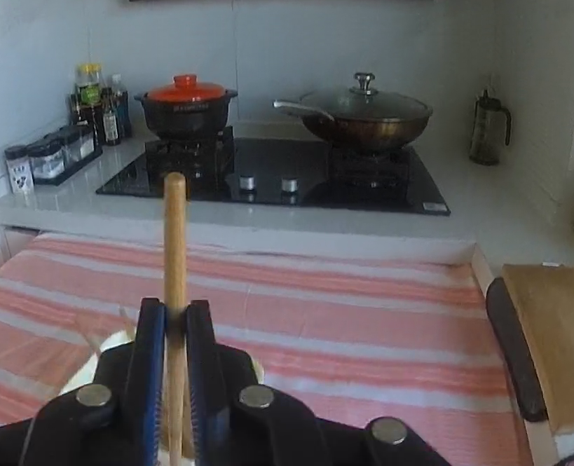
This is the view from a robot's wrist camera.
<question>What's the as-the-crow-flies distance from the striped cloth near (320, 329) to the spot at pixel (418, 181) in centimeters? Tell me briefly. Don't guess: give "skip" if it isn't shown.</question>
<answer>It comes to 49 centimeters.</answer>
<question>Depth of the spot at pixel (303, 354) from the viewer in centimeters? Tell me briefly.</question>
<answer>Approximately 56 centimeters.</answer>
